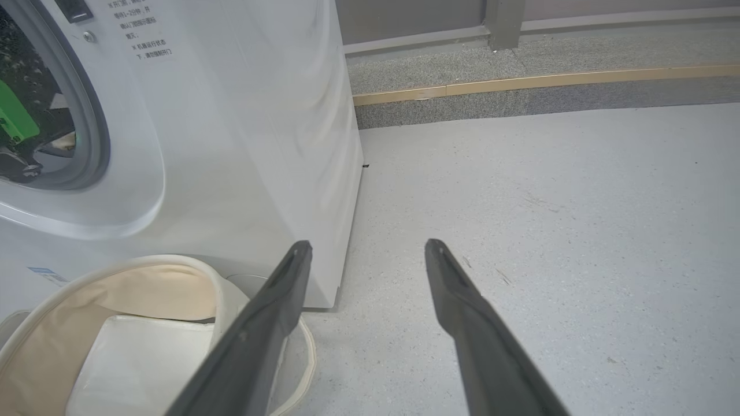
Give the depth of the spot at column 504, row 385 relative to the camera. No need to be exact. Roughly 6 centimeters.
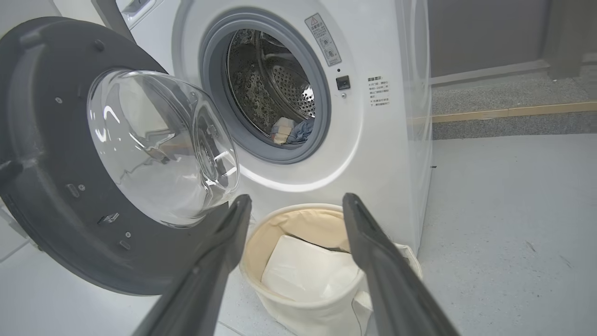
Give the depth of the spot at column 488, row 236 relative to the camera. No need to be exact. Roughly 57 centimeters.
